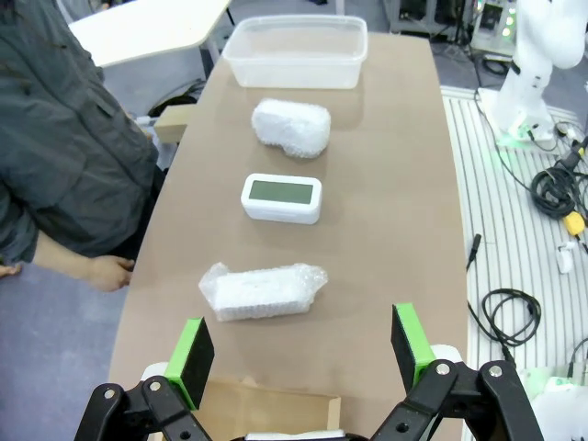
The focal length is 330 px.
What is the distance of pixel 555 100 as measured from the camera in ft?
5.926

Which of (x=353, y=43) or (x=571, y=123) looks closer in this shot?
(x=353, y=43)

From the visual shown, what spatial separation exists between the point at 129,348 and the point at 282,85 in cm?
65.9

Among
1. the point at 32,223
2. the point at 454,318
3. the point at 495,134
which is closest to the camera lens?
the point at 454,318

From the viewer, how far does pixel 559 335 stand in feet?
1.830

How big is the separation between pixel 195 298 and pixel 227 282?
113 millimetres

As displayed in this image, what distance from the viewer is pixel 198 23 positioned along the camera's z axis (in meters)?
1.033

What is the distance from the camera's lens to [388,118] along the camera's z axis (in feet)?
2.267

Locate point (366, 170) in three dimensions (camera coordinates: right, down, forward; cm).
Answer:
(13.4, -10.8, 63.4)

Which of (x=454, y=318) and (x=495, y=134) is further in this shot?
(x=495, y=134)

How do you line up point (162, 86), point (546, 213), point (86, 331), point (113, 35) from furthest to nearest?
1. point (162, 86)
2. point (86, 331)
3. point (113, 35)
4. point (546, 213)

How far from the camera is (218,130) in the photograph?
0.720 metres

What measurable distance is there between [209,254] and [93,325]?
134.4cm

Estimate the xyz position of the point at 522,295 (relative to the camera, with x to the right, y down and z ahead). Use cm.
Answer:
(49.1, 15.1, 60.3)

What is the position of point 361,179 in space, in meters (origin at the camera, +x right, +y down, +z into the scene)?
(0.122, -0.089, 0.625)

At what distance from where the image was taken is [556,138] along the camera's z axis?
776 millimetres

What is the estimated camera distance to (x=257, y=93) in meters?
0.764

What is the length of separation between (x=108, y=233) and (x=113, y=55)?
2.562 ft

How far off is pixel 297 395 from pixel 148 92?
258.8 centimetres

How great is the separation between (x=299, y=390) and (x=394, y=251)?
27.8cm

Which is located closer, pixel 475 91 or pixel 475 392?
pixel 475 392

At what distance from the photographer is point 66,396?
4.210 ft

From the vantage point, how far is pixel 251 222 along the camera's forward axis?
1.982 ft
